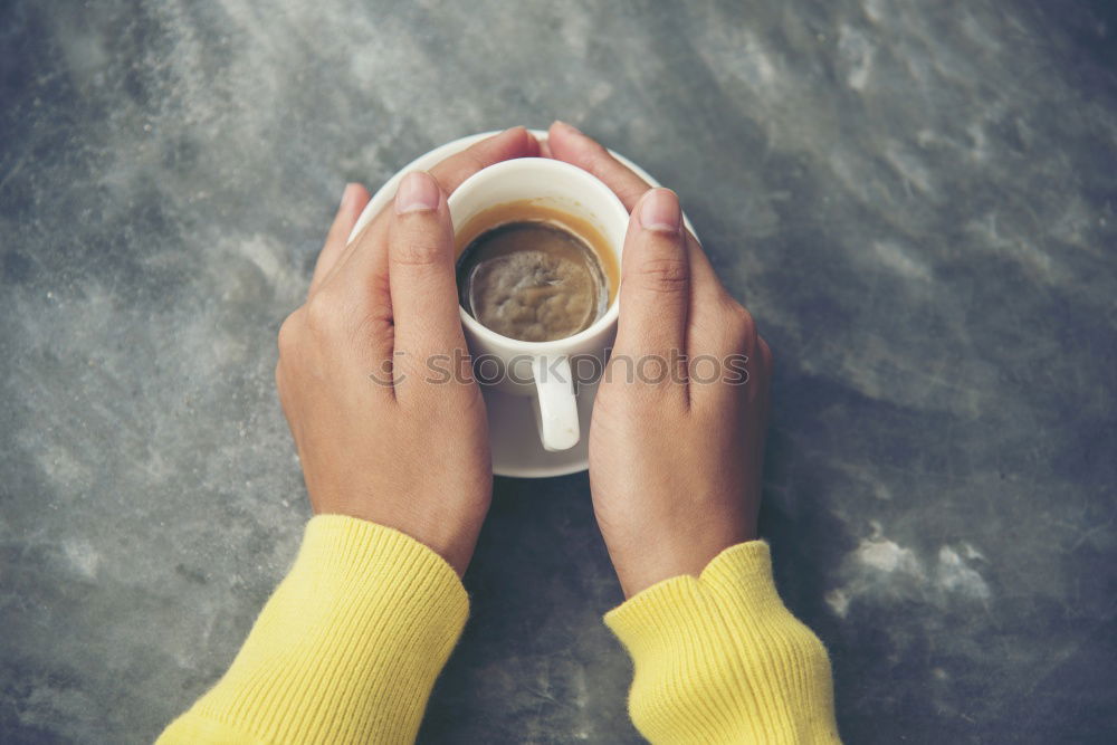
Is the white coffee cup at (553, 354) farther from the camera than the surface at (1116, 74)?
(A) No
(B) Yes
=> A
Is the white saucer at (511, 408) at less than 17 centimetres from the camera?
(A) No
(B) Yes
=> A
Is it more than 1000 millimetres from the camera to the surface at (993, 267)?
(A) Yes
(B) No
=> B
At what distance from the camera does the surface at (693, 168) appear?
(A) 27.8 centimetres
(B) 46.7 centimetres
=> B
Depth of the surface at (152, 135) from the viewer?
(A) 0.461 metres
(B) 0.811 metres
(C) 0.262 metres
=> A
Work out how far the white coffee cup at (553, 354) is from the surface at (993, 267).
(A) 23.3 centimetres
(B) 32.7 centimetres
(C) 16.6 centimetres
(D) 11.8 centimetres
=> A
